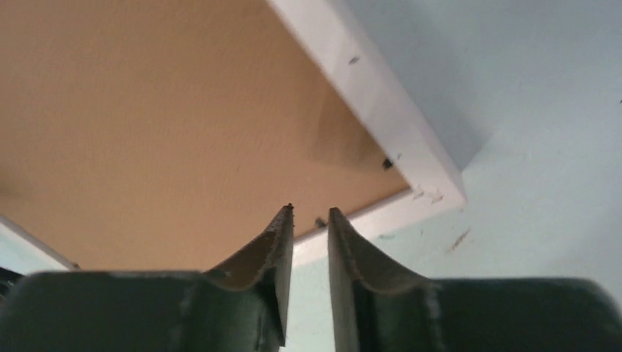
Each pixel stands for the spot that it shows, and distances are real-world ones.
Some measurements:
Q1. What's the as-the-crow-flies distance from the spot at [366, 171] to the spot at [453, 23]? Round it.
A1. 0.08 m.

Q2. Give me the range from the camera to the spot at [116, 177]. Round it.
A2. 0.22 m.

Q3. The spot at [366, 171] is how far from the camera? Round it.
A3. 0.17 m.

Q4. How far does the camera sit from the spot at [453, 23]? Round it.
A4. 0.13 m.

